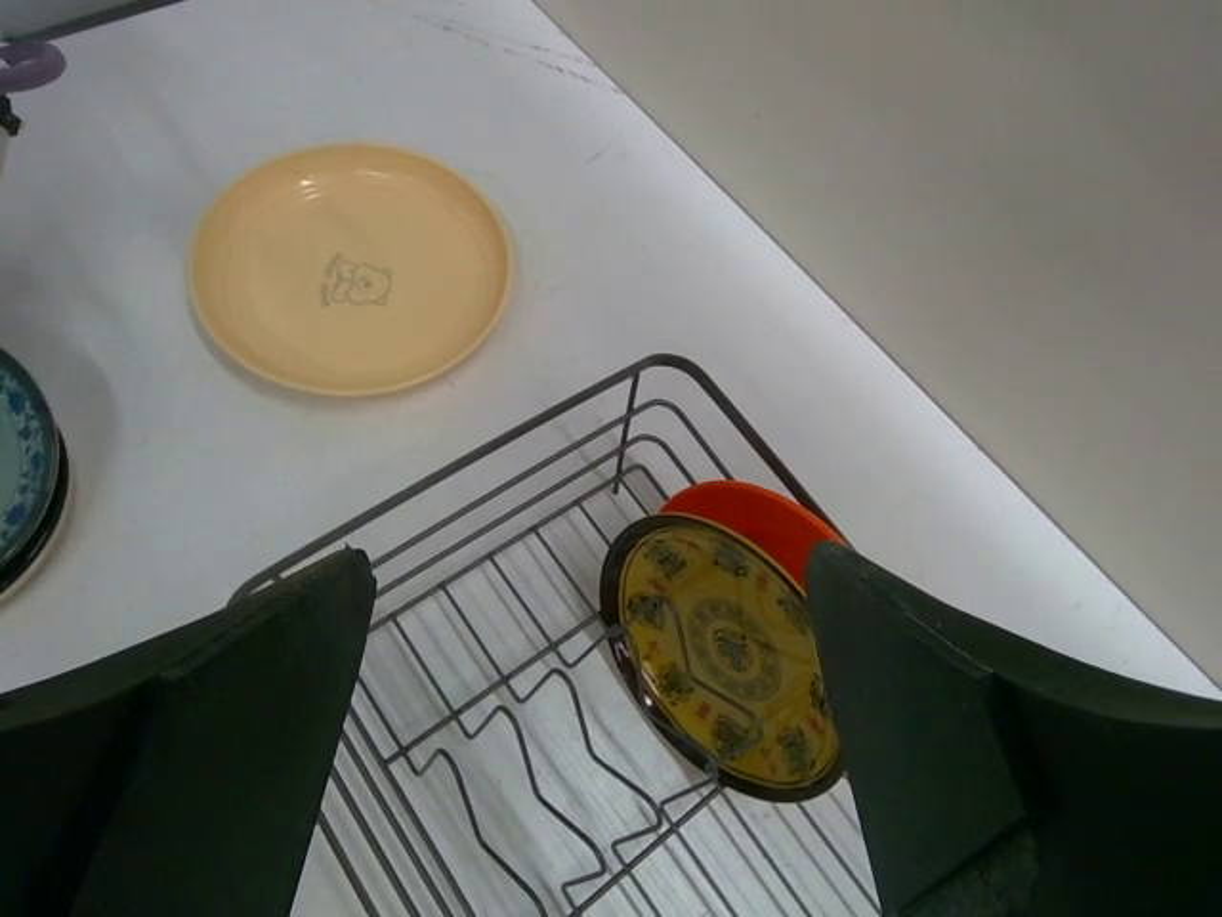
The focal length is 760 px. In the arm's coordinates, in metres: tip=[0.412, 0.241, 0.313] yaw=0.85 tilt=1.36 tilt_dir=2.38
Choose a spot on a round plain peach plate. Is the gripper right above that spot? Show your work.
Round plain peach plate: at (354, 266)
Going straight down, the gripper lands at: (504, 750)
Gap right in the picture ≈ -0.119 m
Gap up in the picture ≈ 0.300 m
Picture right, in the arm's axes = (cos(yaw), sin(yaw)) = (cos(0.85), sin(0.85)) = (0.660, 0.751)
Picture up, in the arm's axes = (-sin(yaw), cos(yaw)) = (-0.751, 0.660)
Move = gap right × picture right + gap up × picture up = -0.119 × (0.660, 0.751) + 0.300 × (-0.751, 0.660) = (-0.304, 0.109) m
Goal = tip + move = (0.412, 0.241) + (-0.304, 0.109) = (0.108, 0.350) m
Length of the move = √((-0.304)² + 0.109²) = 0.323 m
Lined up (within 0.02 m)? 0.323 ≥ 0.02, so no
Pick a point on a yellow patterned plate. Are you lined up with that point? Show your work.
Yellow patterned plate: at (715, 650)
Going straight down, the gripper lands at: (504, 750)
Gap right in the picture ≈ 0.098 m
Gap up in the picture ≈ 0.040 m
Picture right, in the arm's axes = (cos(yaw), sin(yaw)) = (cos(0.85), sin(0.85)) = (0.660, 0.751)
Picture up, in the arm's axes = (-sin(yaw), cos(yaw)) = (-0.751, 0.660)
Move = gap right × picture right + gap up × picture up = 0.098 × (0.660, 0.751) + 0.040 × (-0.751, 0.660) = (0.035, 0.100) m
Goal = tip + move = (0.412, 0.241) + (0.035, 0.100) = (0.447, 0.341) m
Length of the move = √(0.035² + 0.100²) = 0.106 m
Lined up (within 0.02 m)? 0.106 ≥ 0.02, so no
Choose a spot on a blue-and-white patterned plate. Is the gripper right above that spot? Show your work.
Blue-and-white patterned plate: at (27, 425)
Going straight down, the gripper lands at: (504, 750)
Gap right in the picture ≈ -0.268 m
Gap up in the picture ≈ 0.156 m
Picture right, in the arm's axes = (cos(yaw), sin(yaw)) = (cos(0.85), sin(0.85)) = (0.660, 0.751)
Picture up, in the arm's axes = (-sin(yaw), cos(yaw)) = (-0.751, 0.660)
Move = gap right × picture right + gap up × picture up = -0.268 × (0.660, 0.751) + 0.156 × (-0.751, 0.660) = (-0.294, -0.098) m
Goal = tip + move = (0.412, 0.241) + (-0.294, -0.098) = (0.118, 0.143) m
Length of the move = √((-0.294)² + (-0.098)²) = 0.310 m
Lined up (within 0.02 m)? 0.310 ≥ 0.02, so no
